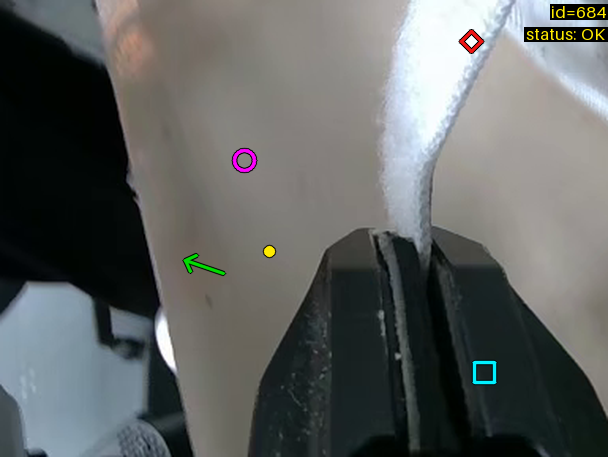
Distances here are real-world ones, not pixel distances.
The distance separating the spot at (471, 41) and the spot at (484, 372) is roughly 1.4 inches.
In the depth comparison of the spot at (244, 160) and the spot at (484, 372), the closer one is the spot at (484, 372).
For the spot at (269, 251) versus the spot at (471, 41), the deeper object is the spot at (269, 251).
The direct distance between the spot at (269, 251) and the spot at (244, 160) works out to 1.4 inches.
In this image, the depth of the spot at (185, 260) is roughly 7.9 inches.
